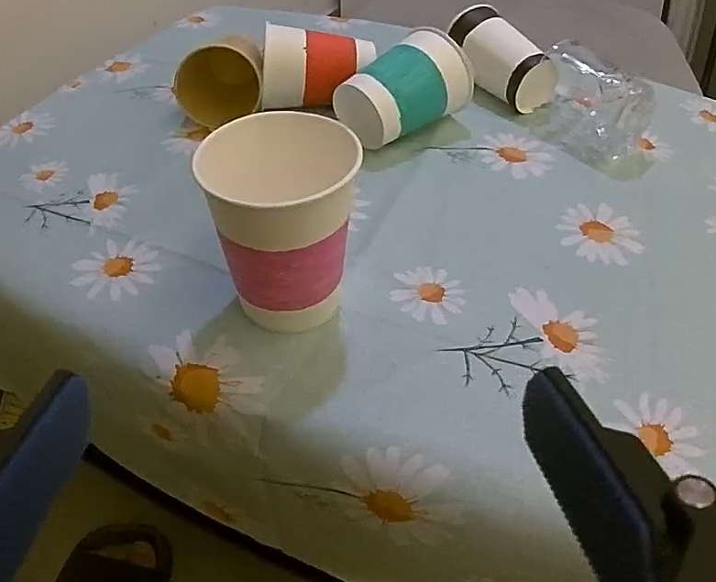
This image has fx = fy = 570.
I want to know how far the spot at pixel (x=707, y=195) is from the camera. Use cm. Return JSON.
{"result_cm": 37.6}
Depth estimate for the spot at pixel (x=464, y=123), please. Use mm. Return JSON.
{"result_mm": 439}
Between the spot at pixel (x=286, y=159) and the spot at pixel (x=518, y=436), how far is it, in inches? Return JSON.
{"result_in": 6.7}
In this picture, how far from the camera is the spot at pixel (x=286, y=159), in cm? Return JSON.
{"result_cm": 26.4}
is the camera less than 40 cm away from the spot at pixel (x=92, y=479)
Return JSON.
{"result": false}
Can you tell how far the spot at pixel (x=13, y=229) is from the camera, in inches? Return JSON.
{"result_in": 13.2}
